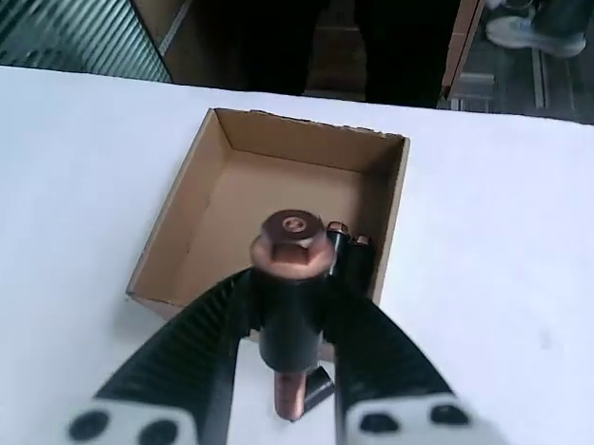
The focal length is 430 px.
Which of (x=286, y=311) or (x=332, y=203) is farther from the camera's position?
(x=332, y=203)

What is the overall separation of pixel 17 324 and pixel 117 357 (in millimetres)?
83

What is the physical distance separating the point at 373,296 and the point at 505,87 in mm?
1143

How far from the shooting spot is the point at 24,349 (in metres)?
0.302

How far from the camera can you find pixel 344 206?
0.330m

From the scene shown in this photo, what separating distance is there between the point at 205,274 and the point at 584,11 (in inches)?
56.73

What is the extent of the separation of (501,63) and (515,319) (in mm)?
1151

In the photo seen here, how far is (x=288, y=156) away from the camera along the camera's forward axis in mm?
352

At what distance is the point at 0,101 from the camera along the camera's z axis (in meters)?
0.423

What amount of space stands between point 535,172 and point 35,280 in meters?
0.389

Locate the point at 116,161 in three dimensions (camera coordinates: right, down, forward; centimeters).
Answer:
(-15.6, -5.3, 37.4)

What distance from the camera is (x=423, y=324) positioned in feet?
0.933

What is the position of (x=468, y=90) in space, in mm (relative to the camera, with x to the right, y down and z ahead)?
(474, -363, 1177)

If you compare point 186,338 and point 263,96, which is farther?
point 263,96

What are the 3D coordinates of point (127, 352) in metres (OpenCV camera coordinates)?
(-0.115, 0.088, 0.294)

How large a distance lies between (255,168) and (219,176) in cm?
3.0

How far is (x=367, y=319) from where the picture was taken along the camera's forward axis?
0.109 meters

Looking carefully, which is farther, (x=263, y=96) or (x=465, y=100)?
(x=465, y=100)

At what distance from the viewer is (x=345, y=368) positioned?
9.3cm

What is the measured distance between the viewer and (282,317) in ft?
0.399

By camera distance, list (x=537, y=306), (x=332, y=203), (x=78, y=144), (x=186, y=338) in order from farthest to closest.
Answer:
(x=78, y=144), (x=332, y=203), (x=537, y=306), (x=186, y=338)

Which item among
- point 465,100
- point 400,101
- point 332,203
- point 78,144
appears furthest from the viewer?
point 465,100

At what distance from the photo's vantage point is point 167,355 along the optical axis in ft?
0.313
